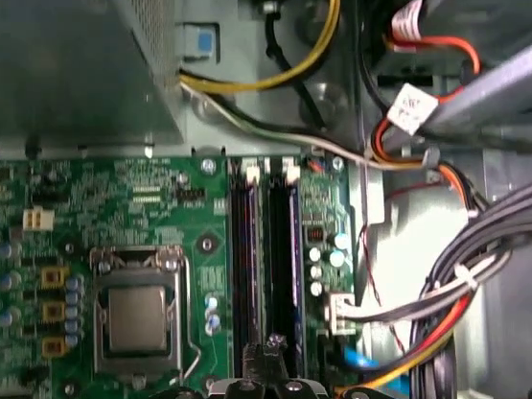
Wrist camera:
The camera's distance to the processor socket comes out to 20.1 cm.
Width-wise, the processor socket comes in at 3.1 cm.
